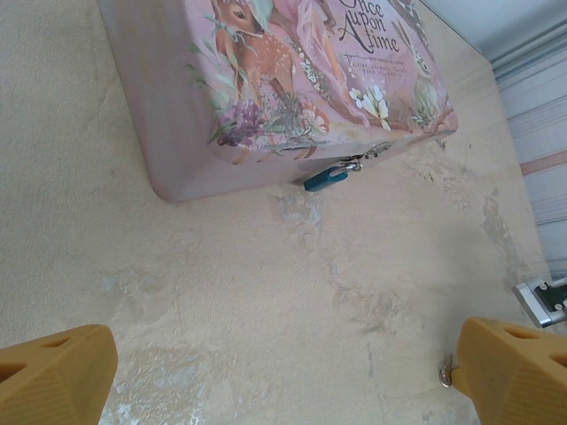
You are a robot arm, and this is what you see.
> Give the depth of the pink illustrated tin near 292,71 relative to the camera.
about 175 millimetres
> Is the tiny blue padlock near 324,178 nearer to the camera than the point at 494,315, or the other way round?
the tiny blue padlock near 324,178
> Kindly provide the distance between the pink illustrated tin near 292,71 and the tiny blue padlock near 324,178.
about 93 millimetres
